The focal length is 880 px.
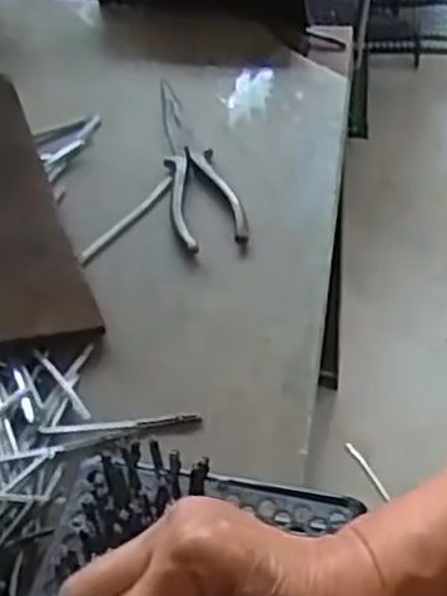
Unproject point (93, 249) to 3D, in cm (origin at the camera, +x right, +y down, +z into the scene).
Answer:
(-9.2, -3.3, 64.9)

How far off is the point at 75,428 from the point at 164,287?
122 millimetres

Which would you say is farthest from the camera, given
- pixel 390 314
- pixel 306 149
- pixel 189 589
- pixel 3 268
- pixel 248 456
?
pixel 390 314

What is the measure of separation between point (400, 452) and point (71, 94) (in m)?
0.585

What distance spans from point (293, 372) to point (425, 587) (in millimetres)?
268

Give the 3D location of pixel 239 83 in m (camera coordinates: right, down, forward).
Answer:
(0.015, -0.173, 0.738)

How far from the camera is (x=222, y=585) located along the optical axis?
0.289m

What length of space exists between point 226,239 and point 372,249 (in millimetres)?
683

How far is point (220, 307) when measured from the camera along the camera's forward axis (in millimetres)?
608

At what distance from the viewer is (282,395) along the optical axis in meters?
0.559

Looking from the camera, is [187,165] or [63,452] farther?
[187,165]

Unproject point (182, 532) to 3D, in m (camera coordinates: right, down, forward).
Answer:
(-0.014, 0.080, 0.296)

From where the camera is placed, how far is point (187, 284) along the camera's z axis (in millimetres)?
623

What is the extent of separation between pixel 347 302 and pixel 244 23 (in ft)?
1.728

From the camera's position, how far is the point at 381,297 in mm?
1231

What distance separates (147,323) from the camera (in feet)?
1.991

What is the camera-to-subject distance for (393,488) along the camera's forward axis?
1035mm

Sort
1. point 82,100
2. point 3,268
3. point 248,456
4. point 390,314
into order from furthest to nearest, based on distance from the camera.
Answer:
point 390,314 → point 82,100 → point 3,268 → point 248,456

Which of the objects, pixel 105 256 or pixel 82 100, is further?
pixel 82 100

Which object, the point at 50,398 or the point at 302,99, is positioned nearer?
the point at 50,398

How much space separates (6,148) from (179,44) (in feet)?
0.672

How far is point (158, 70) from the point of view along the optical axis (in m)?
0.763

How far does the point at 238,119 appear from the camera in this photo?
27.95 inches
